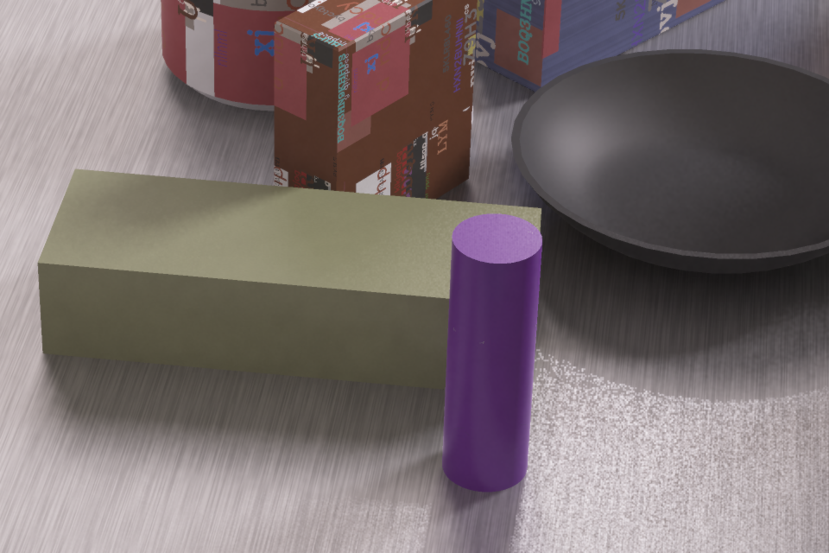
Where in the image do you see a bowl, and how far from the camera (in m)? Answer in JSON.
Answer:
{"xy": [685, 158], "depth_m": 1.025}

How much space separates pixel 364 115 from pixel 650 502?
174 millimetres

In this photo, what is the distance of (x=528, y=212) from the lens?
93.3 cm

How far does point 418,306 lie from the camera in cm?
89.3

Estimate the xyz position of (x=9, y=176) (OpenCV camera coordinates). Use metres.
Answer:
(-0.146, -0.036, 1.009)

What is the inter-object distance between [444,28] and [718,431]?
0.175 metres

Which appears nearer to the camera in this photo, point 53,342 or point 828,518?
point 828,518

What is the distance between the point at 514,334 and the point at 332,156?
0.137 meters

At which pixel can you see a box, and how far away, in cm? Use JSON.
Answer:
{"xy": [375, 96], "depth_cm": 94.8}

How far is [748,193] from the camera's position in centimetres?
100.6

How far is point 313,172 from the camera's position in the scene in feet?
3.134

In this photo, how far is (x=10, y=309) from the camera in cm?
94.0

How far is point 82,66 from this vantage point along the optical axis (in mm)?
1075

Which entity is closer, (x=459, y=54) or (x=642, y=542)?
(x=642, y=542)

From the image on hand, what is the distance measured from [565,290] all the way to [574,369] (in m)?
0.046

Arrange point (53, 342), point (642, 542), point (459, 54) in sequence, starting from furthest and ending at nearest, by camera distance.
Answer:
point (459, 54) → point (53, 342) → point (642, 542)

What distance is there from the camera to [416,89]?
3.169 ft

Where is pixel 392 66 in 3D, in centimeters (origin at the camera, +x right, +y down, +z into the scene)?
(-0.7, -7.1, 94.9)

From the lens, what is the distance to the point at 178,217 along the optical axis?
0.924 m
